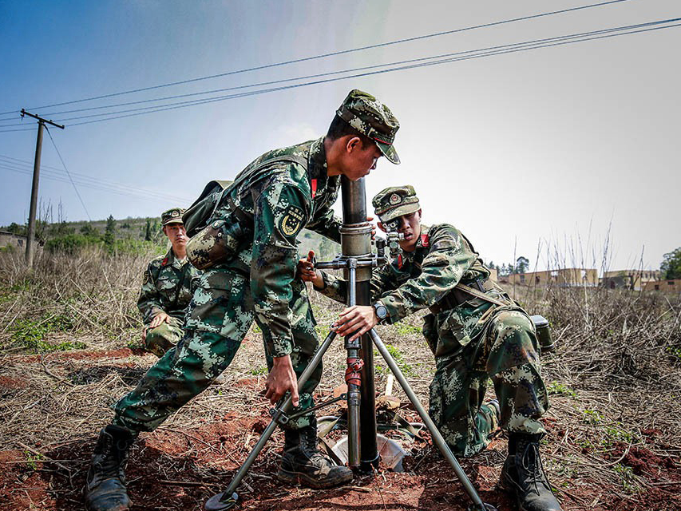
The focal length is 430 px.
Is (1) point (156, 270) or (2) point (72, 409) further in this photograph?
(1) point (156, 270)

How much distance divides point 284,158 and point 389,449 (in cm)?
214

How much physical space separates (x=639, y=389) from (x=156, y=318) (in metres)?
5.44

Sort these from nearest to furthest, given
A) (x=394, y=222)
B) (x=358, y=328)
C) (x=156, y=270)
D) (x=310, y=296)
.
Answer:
(x=358, y=328) → (x=394, y=222) → (x=156, y=270) → (x=310, y=296)

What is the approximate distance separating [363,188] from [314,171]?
0.36m

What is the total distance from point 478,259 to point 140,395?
2.43 meters

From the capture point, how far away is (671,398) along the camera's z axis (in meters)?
4.33

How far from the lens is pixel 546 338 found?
10.2ft

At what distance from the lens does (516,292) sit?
9585 millimetres

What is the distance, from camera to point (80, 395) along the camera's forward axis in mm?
4090

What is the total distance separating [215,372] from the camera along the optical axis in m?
2.37

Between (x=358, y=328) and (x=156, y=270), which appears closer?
(x=358, y=328)

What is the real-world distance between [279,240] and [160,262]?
3353mm

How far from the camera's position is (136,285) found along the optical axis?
8554 mm

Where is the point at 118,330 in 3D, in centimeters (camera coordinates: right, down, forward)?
(-363, 123, 716)

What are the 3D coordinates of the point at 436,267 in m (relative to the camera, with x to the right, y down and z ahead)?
(0.64, 0.08, 2.81)

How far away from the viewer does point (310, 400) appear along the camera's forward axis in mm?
2731

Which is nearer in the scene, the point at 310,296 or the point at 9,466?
the point at 9,466

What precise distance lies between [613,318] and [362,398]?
5596 mm

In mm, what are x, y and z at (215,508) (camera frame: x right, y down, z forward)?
(-642, 1299, 2228)

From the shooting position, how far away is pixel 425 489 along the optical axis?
244 cm

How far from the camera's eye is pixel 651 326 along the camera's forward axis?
6004mm

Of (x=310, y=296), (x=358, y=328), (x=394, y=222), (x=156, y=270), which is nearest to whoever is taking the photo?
(x=358, y=328)
